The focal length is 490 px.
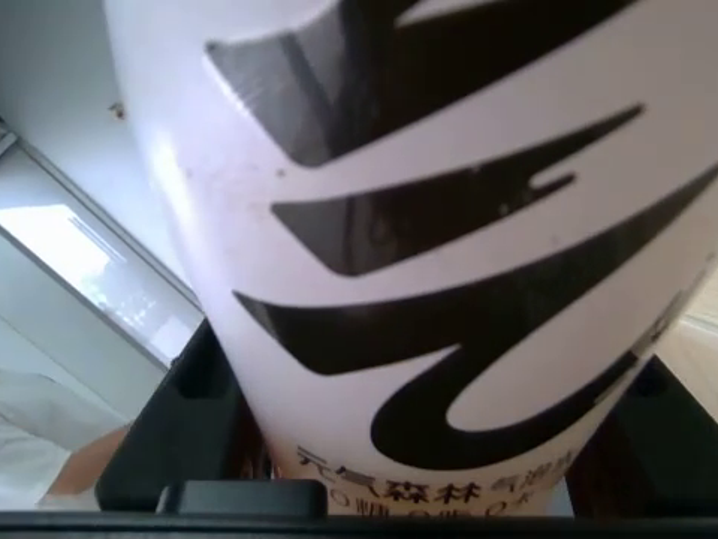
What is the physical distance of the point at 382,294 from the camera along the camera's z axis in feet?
0.159

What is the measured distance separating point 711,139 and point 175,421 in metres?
0.078

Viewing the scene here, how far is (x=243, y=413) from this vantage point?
0.270ft

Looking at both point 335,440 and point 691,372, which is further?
point 691,372

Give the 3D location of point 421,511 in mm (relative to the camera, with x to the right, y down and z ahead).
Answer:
(10, 37, 76)

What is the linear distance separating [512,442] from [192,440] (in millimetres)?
47

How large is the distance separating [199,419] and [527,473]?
0.051m

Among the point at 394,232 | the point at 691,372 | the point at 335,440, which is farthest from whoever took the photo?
the point at 691,372

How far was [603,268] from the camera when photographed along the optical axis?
0.047 meters

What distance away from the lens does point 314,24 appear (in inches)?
1.50

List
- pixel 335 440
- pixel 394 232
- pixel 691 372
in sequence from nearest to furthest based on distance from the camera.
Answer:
pixel 394 232, pixel 335 440, pixel 691 372

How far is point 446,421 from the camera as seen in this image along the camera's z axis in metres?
0.060

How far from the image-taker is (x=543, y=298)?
0.159 ft

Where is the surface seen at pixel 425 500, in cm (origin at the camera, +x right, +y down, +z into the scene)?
(1.0, 3.5, 7.4)

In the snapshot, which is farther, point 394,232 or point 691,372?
point 691,372

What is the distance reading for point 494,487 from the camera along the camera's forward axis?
72 mm

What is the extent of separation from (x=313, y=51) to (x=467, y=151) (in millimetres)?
14

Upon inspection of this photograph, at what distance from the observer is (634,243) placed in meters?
0.046

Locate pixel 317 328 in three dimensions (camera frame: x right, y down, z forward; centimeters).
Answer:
(-0.4, 0.6, 5.3)

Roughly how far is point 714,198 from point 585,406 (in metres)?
0.030

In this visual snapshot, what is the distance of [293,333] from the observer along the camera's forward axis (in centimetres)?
5.5

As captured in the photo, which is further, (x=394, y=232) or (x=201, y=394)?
(x=201, y=394)
